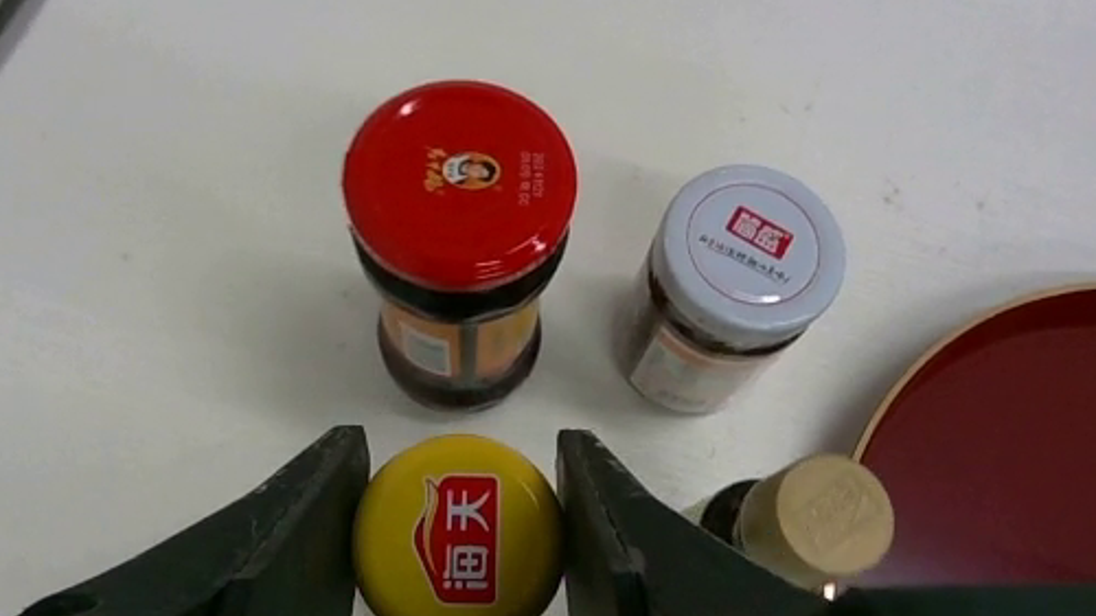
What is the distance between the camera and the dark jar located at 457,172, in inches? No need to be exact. 9 in.
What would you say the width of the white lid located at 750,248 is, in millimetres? The white lid located at 750,248: about 60 mm.
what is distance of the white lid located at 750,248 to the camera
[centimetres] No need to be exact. That's 28 cm.
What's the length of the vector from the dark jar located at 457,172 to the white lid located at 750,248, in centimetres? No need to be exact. Straight line: 10 cm.
